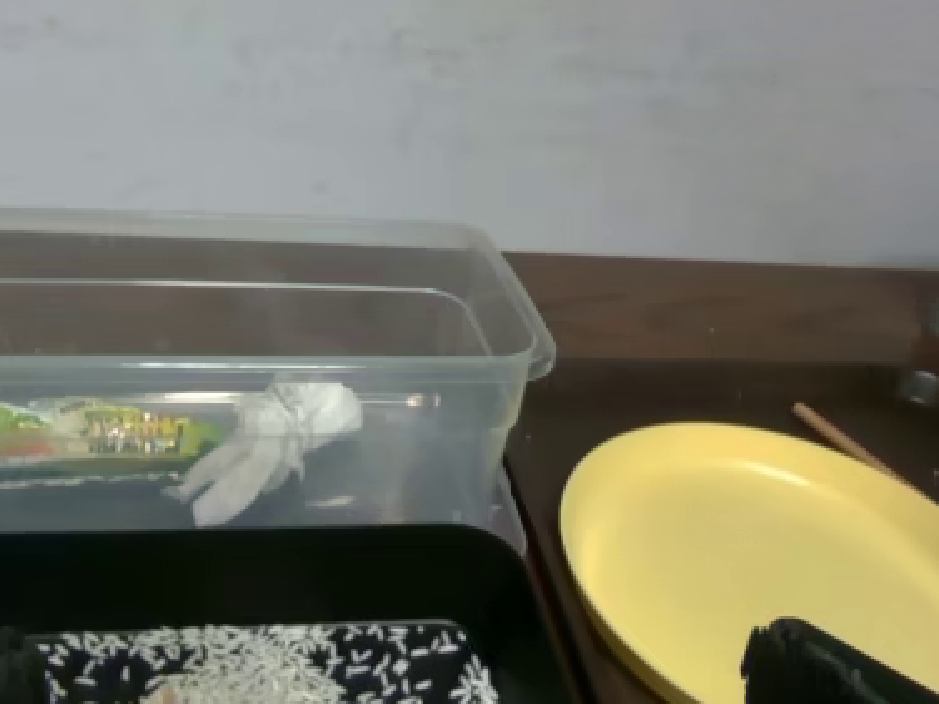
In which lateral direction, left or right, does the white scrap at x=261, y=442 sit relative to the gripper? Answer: left
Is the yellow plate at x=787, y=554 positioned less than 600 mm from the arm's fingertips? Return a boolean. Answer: true
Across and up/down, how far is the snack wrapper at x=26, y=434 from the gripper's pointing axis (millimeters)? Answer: left by 120 mm and down by 62 mm
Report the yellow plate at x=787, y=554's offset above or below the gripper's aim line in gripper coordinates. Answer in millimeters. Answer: down by 149 mm
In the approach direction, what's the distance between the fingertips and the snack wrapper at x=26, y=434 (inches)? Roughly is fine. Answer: ~6 in
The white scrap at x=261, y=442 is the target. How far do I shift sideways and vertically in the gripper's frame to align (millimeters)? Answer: left by 45 mm and down by 72 mm
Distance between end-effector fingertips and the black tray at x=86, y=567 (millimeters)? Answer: ~210 mm
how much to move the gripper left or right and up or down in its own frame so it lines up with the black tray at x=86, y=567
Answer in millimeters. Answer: left by 104 mm and down by 106 mm
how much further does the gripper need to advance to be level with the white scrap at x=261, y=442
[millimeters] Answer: ~174 mm
